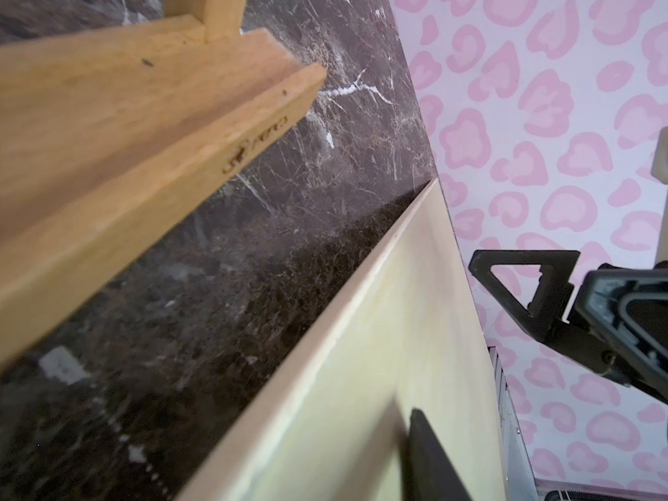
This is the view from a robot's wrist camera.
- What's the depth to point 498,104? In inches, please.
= 18.4
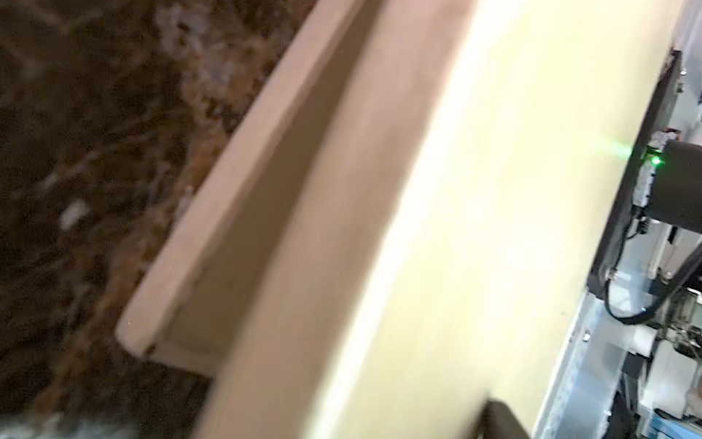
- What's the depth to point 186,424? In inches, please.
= 3.9
